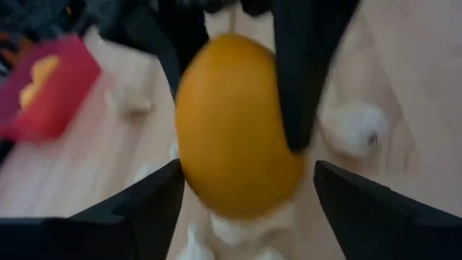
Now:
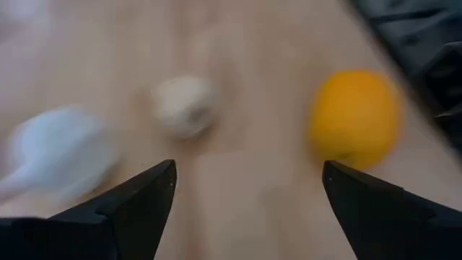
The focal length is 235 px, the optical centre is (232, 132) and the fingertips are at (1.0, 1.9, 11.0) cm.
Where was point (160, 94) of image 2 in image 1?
[334, 119]
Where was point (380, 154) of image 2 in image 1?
out of view
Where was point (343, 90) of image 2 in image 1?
out of view
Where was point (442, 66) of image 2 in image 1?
out of view
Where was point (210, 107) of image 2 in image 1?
[378, 133]
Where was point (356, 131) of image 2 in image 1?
out of view
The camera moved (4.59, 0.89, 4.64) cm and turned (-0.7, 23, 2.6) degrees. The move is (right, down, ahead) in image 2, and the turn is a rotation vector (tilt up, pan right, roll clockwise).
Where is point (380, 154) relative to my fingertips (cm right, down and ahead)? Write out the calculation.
Match in image 1: out of view, so can't triangulate
Depth ≈ 14.0 cm
Right of the camera = (x − centre x) × depth / focal length = (380 − 232) × 14.0 / 235 = 8.8 cm
Down from the camera = (y − centre y) × depth / focal length = (154 − 132) × 14.0 / 235 = 1.3 cm
Offset = (right, down, depth) − fingertips = (8.8, 1.3, 14.0) − (1.0, 1.9, 11.0) = (7.8, -0.6, 3.0) cm
Is that point where the fingertips would close? no
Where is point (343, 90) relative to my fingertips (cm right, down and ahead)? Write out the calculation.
Match in image 1: out of view, so can't triangulate
Depth ≈ 14.7 cm
Right of the camera = (x − centre x) × depth / focal length = (343 − 232) × 14.7 / 235 = 6.9 cm
Down from the camera = (y − centre y) × depth / focal length = (90 − 132) × 14.7 / 235 = -2.6 cm
Offset = (right, down, depth) − fingertips = (6.9, -2.6, 14.7) − (1.0, 1.9, 11.0) = (5.9, -4.5, 3.7) cm
Is that point where the fingertips would close? no
